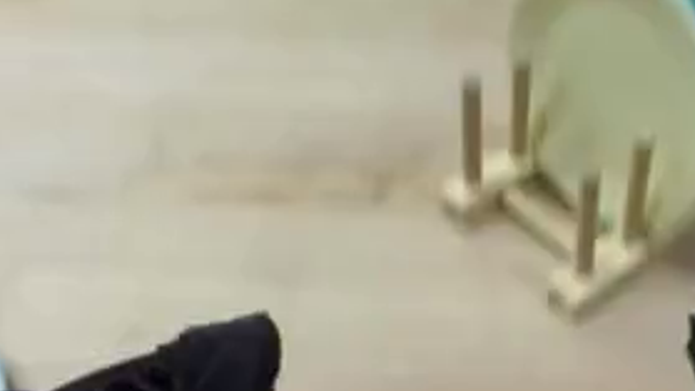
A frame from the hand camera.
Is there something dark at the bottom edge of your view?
Yes, a dark shape comes into view at the bottom edge.
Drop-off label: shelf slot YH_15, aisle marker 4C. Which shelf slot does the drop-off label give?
The label gives shelf slot YH_15.
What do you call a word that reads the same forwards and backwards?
A word that reads the same in both directions is called a palindrome.
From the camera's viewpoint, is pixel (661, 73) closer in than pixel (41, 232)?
yes
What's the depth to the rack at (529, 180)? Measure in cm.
40 cm
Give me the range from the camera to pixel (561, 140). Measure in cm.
38 cm
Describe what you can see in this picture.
A wooden rack with four pegs holds a pale green, round plate on a light wood-look surface, and a dark shape pokes in at the bottom.
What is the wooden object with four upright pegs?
A small wooden plate rack.
